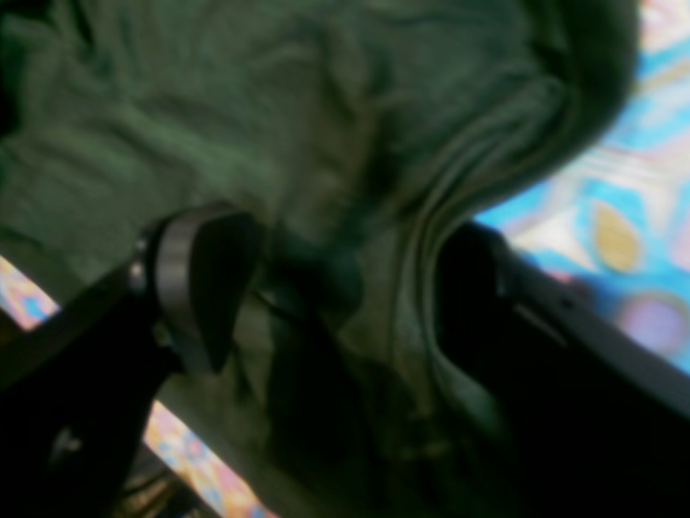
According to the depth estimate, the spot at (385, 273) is 11 cm from the camera.
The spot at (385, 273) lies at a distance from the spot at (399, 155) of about 3 cm.
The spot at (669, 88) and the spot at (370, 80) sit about 7 cm from each other.
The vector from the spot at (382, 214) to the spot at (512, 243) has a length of 3 cm.
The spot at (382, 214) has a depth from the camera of 11 cm.
